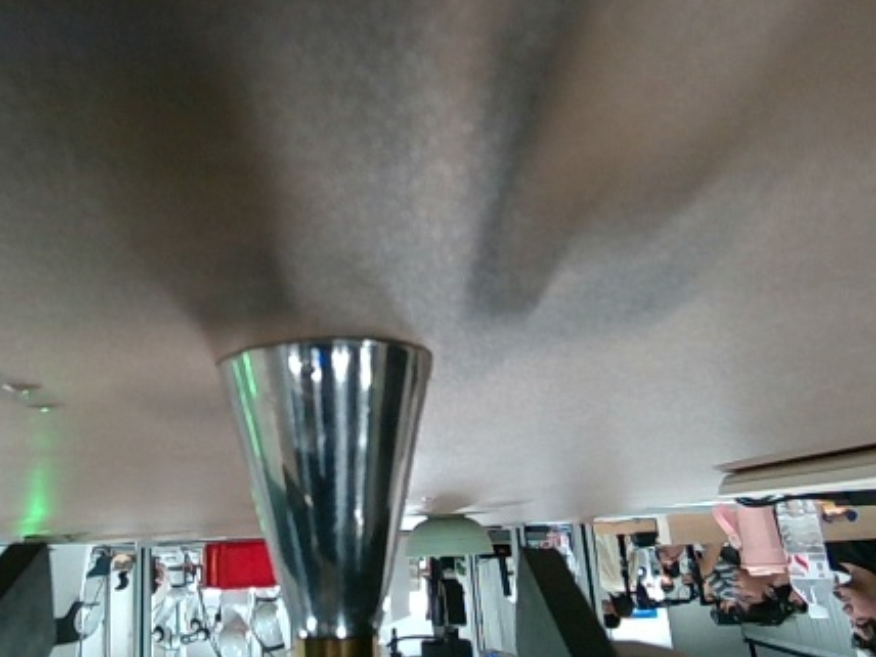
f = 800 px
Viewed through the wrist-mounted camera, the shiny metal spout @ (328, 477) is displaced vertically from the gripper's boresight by three centimetres up.
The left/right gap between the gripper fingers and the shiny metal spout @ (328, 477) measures one centimetre right.
